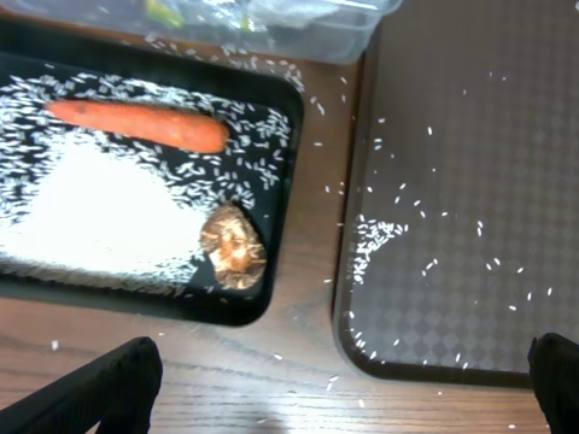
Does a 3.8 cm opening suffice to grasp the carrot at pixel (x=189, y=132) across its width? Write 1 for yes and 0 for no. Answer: 1
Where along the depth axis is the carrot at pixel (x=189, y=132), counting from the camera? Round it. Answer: About 29 cm.
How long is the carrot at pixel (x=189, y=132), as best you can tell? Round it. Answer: About 14 cm.
